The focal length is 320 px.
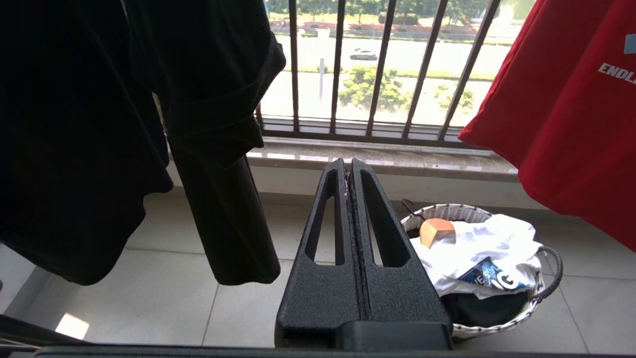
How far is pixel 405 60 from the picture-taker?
108.3 cm

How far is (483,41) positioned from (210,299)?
3.960 feet

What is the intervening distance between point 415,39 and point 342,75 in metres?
0.262

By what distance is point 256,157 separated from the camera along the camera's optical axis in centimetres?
119.2

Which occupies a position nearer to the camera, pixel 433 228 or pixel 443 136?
pixel 433 228

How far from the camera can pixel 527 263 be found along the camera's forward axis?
2.612 ft

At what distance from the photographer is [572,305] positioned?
3.707 feet

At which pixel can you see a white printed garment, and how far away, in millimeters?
(487, 248), 832 millimeters

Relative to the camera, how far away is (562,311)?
3.661 feet

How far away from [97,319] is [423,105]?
1308 mm

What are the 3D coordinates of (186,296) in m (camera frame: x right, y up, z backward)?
(-0.426, -0.364, -1.035)

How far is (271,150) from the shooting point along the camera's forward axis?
1.221 metres

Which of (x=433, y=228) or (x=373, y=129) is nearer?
(x=433, y=228)

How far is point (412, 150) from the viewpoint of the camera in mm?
1241

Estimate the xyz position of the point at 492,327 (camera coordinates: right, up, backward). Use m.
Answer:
(0.383, -0.317, -0.702)

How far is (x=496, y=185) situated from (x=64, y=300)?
1.553m

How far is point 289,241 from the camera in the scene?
1.294 meters

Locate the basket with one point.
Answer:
(532,306)
